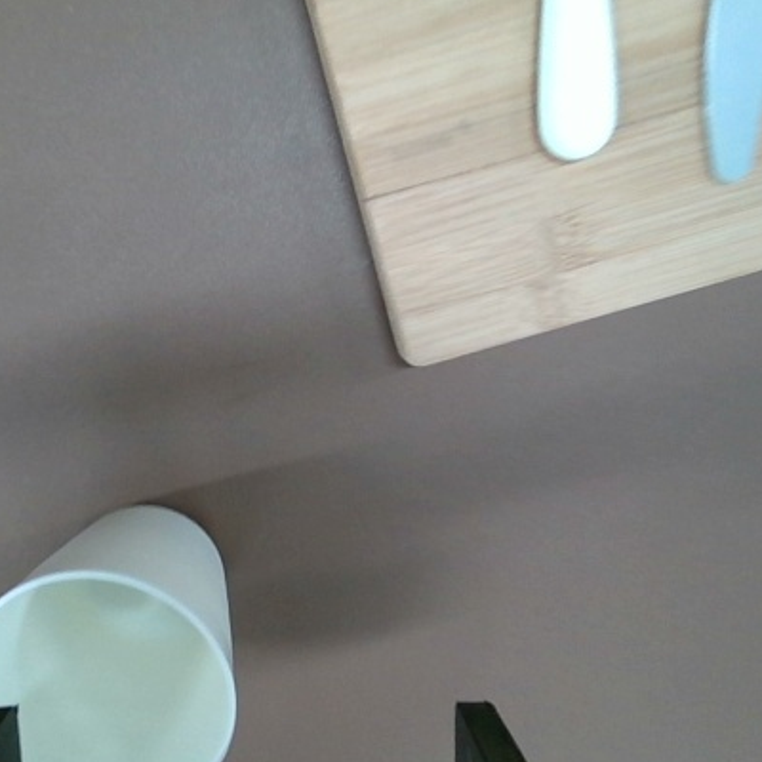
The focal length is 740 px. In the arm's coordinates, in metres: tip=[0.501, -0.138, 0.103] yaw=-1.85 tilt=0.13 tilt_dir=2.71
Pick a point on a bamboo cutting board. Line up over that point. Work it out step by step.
Bamboo cutting board: at (503, 242)
Spot straight below the gripper: (259, 537)
Error right in the image ≈ 0.079 m
Error up in the image ≈ 0.103 m
Image right, in the arm's axes = (cos(yaw), sin(yaw)) = (cos(-1.85), sin(-1.85)) = (-0.276, -0.961)
Image up, in the arm's axes = (-sin(yaw), cos(yaw)) = (0.961, -0.276)
Move = error right * image right + error up * image up = 0.079 * (-0.276, -0.961) + 0.103 * (0.961, -0.276) = (0.077, -0.104) m
Goal = tip + move = (0.501, -0.138) + (0.077, -0.104) = (0.578, -0.242) m
Length of the move = sqrt(0.077^2 + (-0.104)^2) = 0.129 m
Lined up before the move (within 0.02 m)? 0.129 >= 0.02, so no
